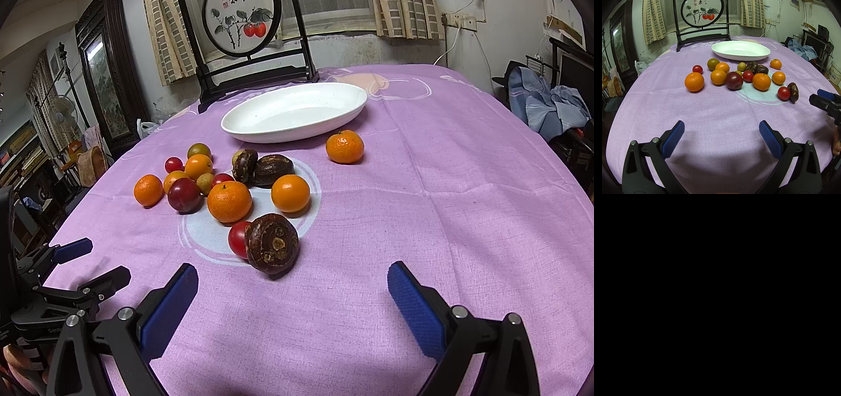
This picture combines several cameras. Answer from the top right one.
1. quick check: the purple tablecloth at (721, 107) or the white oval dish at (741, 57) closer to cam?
The purple tablecloth
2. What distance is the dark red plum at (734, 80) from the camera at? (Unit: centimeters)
18.2 cm
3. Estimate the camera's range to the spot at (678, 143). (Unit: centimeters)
11.8 cm
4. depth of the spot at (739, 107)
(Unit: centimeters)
16.5 cm
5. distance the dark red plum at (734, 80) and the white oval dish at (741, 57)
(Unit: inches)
5.1 in
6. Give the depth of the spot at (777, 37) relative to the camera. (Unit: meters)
1.032 m
